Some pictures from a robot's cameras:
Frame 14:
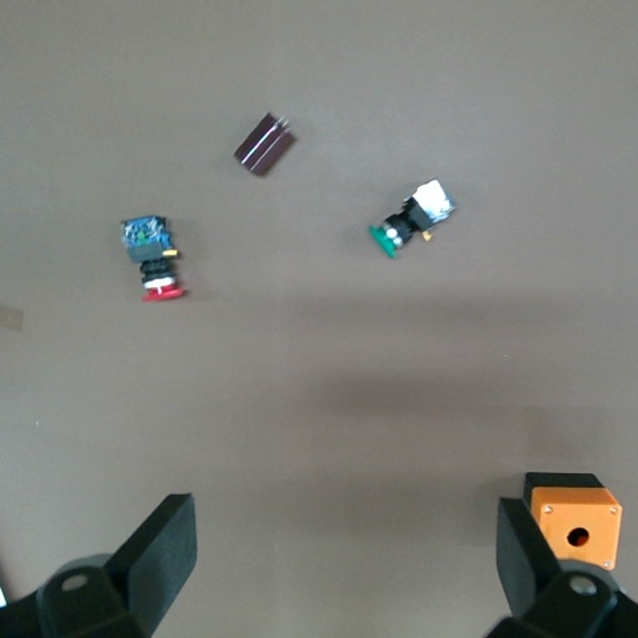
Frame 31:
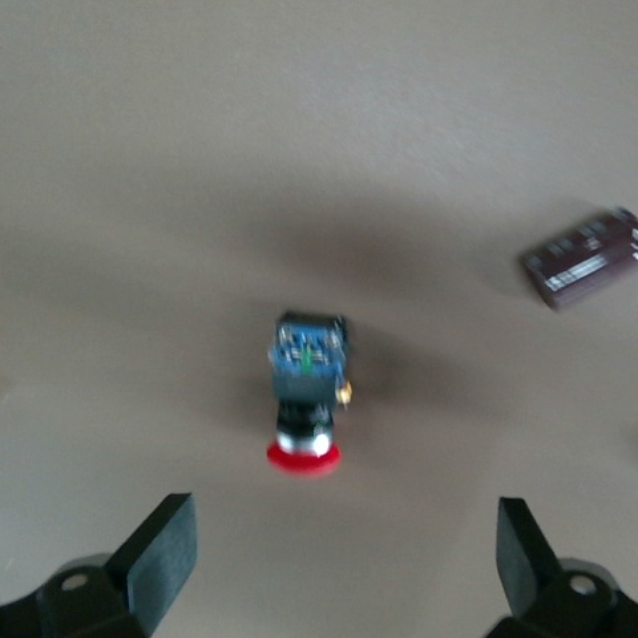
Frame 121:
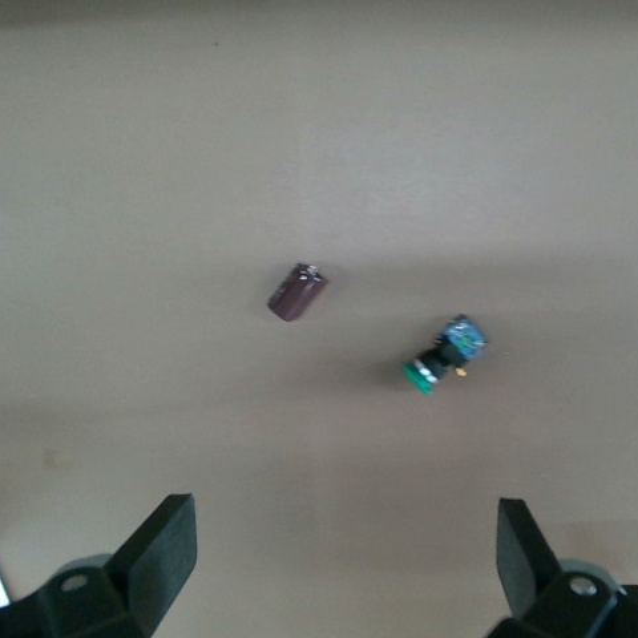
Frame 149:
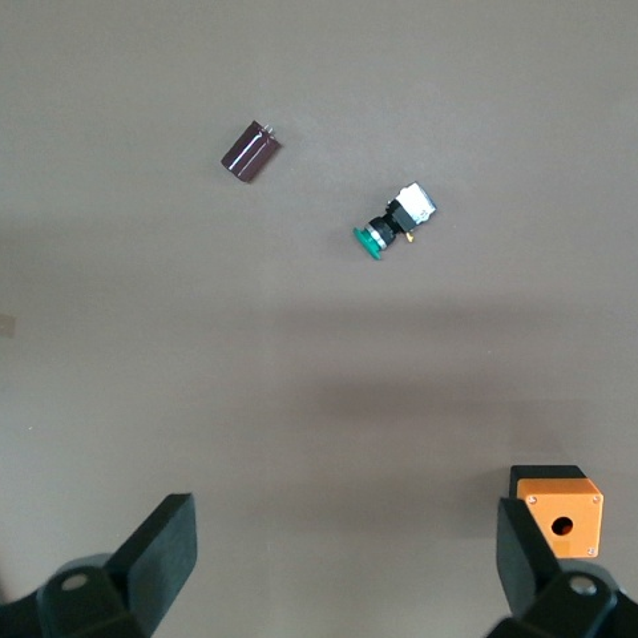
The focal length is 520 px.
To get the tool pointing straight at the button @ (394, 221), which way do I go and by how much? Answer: right by 2.3 centimeters, up by 11.6 centimeters
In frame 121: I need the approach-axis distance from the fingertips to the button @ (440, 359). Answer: 32.0 centimeters
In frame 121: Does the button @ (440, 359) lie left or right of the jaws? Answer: right
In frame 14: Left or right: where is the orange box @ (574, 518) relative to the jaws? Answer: right
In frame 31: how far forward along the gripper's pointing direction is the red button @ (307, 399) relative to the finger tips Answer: 9.2 centimeters
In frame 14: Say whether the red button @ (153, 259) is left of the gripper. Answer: yes
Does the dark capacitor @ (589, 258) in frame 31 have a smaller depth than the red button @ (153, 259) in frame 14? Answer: yes
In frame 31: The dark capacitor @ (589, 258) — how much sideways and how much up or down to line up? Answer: right by 10.6 centimeters, up by 8.0 centimeters
